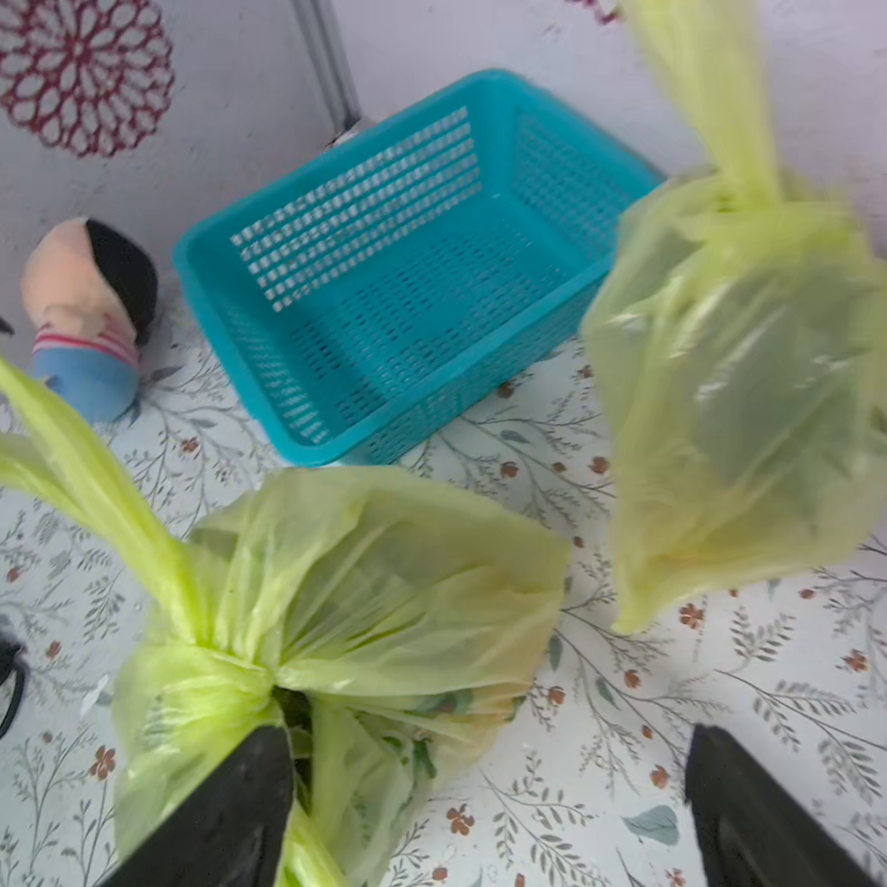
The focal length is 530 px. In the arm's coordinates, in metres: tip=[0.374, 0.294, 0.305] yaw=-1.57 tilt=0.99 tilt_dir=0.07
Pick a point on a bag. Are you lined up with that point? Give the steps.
Bag: at (765, 341)
Where the gripper would land if it went straight down: (533, 779)
Offset right in the picture ≈ 0.103 m
Offset up in the picture ≈ 0.143 m
Picture right, in the arm's axes = (cos(yaw), sin(yaw)) = (cos(-1.57), sin(-1.57)) = (0.001, -1.000)
Picture up, in the arm's axes = (-sin(yaw), cos(yaw)) = (1.000, 0.001)
Move = offset right · picture right + offset up · picture up = 0.103 · (0.001, -1.000) + 0.143 · (1.000, 0.001) = (0.143, -0.103) m
Target = tip + move = (0.374, 0.294) + (0.143, -0.103) = (0.517, 0.191) m
Distance to move = √(0.143² + (-0.103)²) = 0.176 m
Lined up (within 0.02 m)? 0.176 ≥ 0.02, so no
